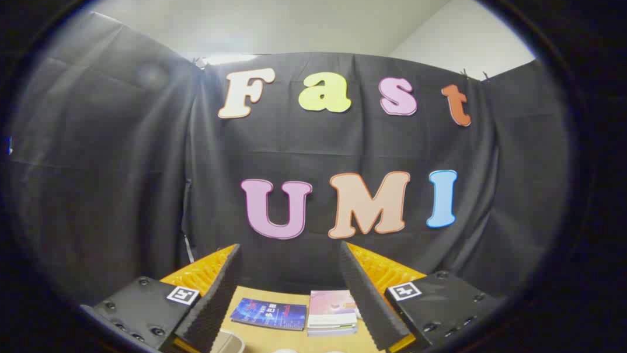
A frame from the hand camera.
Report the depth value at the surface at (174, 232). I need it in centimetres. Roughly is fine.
72 centimetres or so.
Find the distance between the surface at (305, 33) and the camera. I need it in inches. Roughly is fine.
I'd estimate 48 inches.
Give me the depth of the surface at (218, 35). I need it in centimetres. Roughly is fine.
Depth: 97 centimetres.
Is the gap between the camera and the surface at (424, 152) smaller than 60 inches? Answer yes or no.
yes
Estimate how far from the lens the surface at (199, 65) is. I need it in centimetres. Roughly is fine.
About 94 centimetres.
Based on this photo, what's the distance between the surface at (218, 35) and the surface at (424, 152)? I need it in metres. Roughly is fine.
About 1.73 metres, straight-line.
